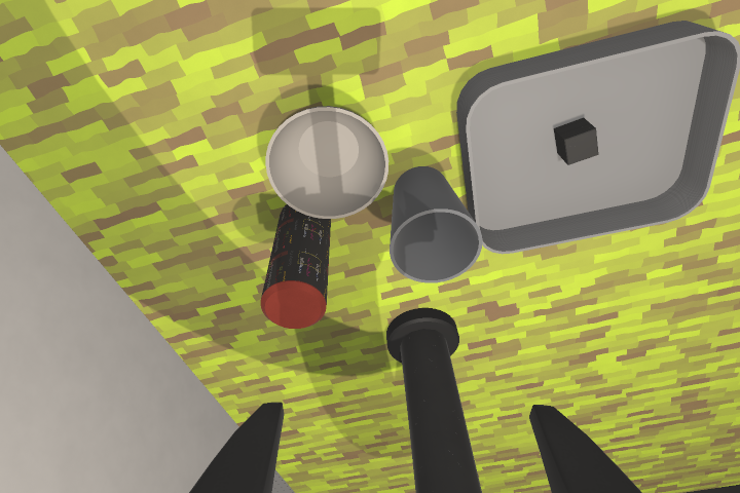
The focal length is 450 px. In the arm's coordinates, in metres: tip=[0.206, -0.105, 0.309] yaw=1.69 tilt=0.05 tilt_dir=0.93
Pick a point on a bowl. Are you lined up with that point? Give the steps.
Bowl: pixel (327, 162)
Where the gripper would land: (366, 70)
Gap right in the image ≈ -0.037 m
Gap up in the image ≈ -0.082 m
Image right, in the arm's axes = (cos(yaw), sin(yaw)) = (cos(1.69), sin(1.69)) = (-0.119, 0.993)
Image up, in the arm's axes = (-sin(yaw), cos(yaw)) = (-0.993, -0.119)
Move = gap right × image right + gap up × image up = -0.037 × (-0.119, 0.993) + (-0.082) × (-0.993, -0.119) = (0.086, -0.027) m
New position = tip + move = (0.206, -0.105) + (0.086, -0.027) = (0.292, -0.132) m
Length of the move = √(0.086² + (-0.027)²) = 0.090 m
Lined up (within 0.02 m)? 0.090 ≥ 0.02, so no
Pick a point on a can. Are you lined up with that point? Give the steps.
Can: pixel (297, 270)
Where the gripper would land: (366, 70)
Gap right in the image ≈ -0.059 m
Gap up in the image ≈ -0.121 m
Image right, in the arm's axes = (cos(yaw), sin(yaw)) = (cos(1.69), sin(1.69)) = (-0.119, 0.993)
Image up, in the arm's axes = (-sin(yaw), cos(yaw)) = (-0.993, -0.119)
Move = gap right × image right + gap up × image up = -0.059 × (-0.119, 0.993) + (-0.121) × (-0.993, -0.119) = (0.127, -0.044) m
New position = tip + move = (0.206, -0.105) + (0.127, -0.044) = (0.333, -0.149) m
Length of the move = √(0.127² + (-0.044)²) = 0.134 m
Lined up (within 0.02 m)? 0.134 ≥ 0.02, so no
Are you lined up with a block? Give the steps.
Block: pixel (576, 141)
Where the gripper would land: (366, 70)
Gap right in the image ≈ 0.181 m
Gap up in the image ≈ -0.055 m
Image right, in the arm's axes = (cos(yaw), sin(yaw)) = (cos(1.69), sin(1.69)) = (-0.119, 0.993)
Image up, in the arm's axes = (-sin(yaw), cos(yaw)) = (-0.993, -0.119)
Move = gap right × image right + gap up × image up = 0.181 × (-0.119, 0.993) + (-0.055) × (-0.993, -0.119) = (0.033, 0.186) m
New position = tip + move = (0.206, -0.105) + (0.033, 0.186) = (0.239, 0.081) m
Length of the move = √(0.033² + 0.186²) = 0.189 m
Lined up (within 0.02 m)? 0.189 ≥ 0.02, so no
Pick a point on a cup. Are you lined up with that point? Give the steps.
Cup: pixel (433, 233)
Where the gripper would land: (366, 70)
Gap right in the image ≈ 0.063 m
Gap up in the image ≈ -0.144 m
Image right, in the arm's axes = (cos(yaw), sin(yaw)) = (cos(1.69), sin(1.69)) = (-0.119, 0.993)
Image up, in the arm's axes = (-sin(yaw), cos(yaw)) = (-0.993, -0.119)
Move = gap right × image right + gap up × image up = 0.063 × (-0.119, 0.993) + (-0.144) × (-0.993, -0.119) = (0.135, 0.080) m
New position = tip + move = (0.206, -0.105) + (0.135, 0.080) = (0.341, -0.025) m
Length of the move = √(0.135² + 0.080²) = 0.157 m
Lined up (within 0.02 m)? 0.157 ≥ 0.02, so no
